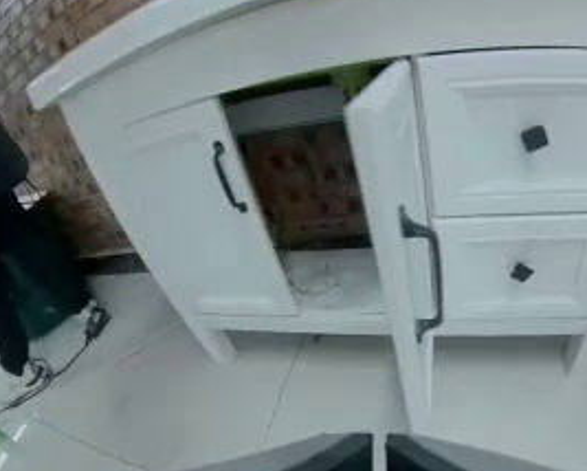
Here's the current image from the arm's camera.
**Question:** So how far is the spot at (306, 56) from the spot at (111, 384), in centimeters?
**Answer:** I get 116.7 centimeters.

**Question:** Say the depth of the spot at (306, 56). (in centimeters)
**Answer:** Roughly 39.9 centimeters from the viewpoint.

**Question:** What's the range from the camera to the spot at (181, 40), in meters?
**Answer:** The depth is 0.446 meters.

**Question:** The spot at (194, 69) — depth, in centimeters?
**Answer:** 46.6 centimeters.

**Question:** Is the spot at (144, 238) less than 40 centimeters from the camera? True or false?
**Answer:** false

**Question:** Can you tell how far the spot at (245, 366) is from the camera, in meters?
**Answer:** I'd say 0.922 meters.

